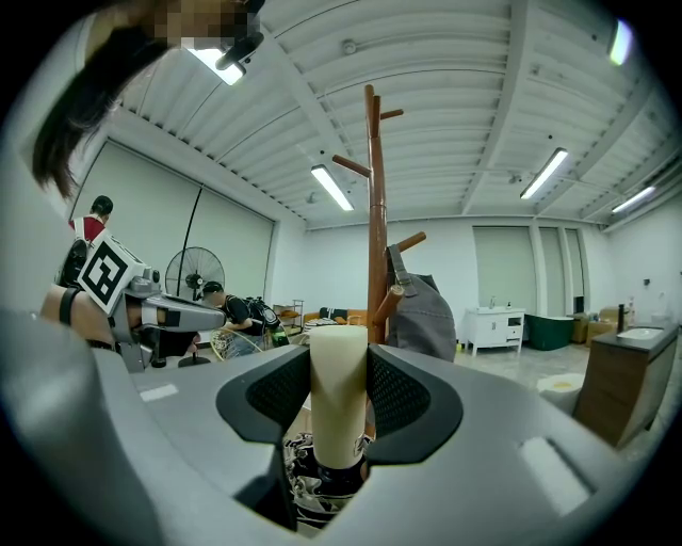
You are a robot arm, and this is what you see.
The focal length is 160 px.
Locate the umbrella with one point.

not in the image

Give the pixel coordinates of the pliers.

not in the image

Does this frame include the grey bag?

yes

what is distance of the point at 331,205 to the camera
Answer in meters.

approx. 3.42 meters

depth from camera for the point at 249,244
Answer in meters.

approx. 3.01 meters

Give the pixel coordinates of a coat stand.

373,214

